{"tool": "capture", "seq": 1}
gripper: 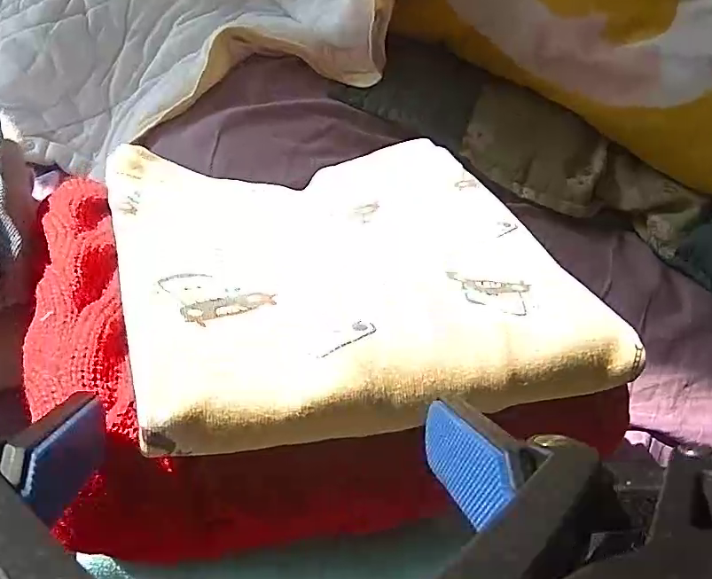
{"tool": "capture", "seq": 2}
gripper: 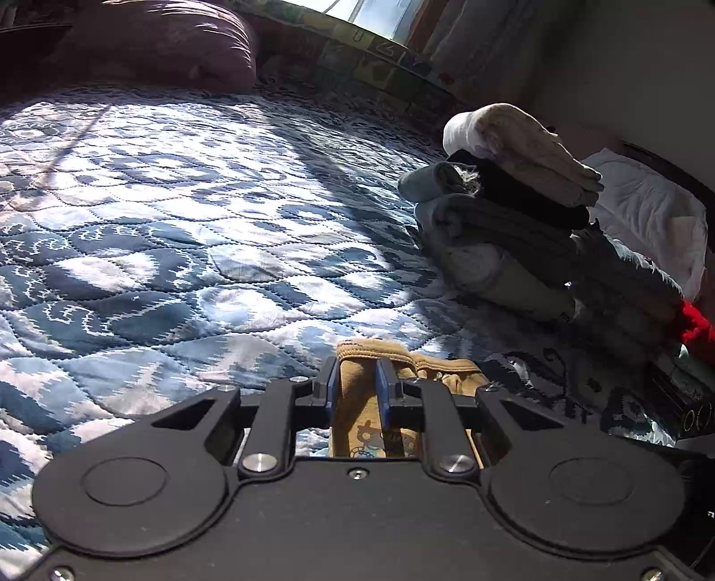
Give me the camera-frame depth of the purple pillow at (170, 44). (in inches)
It's about 24.9 inches away.
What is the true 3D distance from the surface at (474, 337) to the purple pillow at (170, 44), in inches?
That's roughly 40.3 inches.
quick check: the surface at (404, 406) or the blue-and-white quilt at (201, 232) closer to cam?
That's the surface at (404, 406).
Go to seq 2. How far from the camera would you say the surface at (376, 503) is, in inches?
It's 2.0 inches away.
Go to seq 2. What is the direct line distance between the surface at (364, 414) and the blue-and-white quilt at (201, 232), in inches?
About 7.8 inches.
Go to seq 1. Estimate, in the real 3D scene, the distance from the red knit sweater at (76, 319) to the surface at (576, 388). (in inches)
Around 5.8 inches, point to point.
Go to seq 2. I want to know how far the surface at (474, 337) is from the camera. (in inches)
11.8 inches from the camera.
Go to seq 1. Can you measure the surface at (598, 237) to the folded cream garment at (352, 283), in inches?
Close to 13.7 inches.
